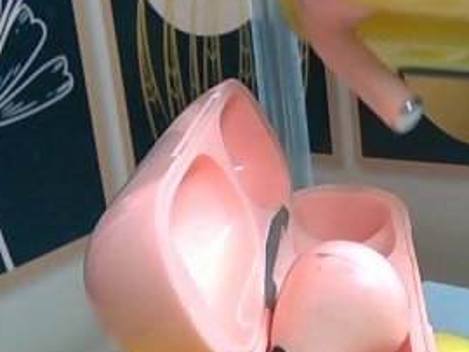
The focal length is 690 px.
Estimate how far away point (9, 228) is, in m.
0.584
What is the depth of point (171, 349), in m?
0.065
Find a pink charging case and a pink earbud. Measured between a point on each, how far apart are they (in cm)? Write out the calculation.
Pink charging case: at (174, 269), depth ≈ 6.3 cm
Pink earbud: at (341, 314), depth ≈ 7.0 cm
Difference in the image plane ≈ 1.7 cm
Depth difference = 7.0 - 6.3 = 0.7 cm
Total distance = sqrt(difference in the image plane^2 + depth difference^2) = sqrt(1.7^2 + 0.7^2) = 1.8 cm
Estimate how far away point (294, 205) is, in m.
0.109
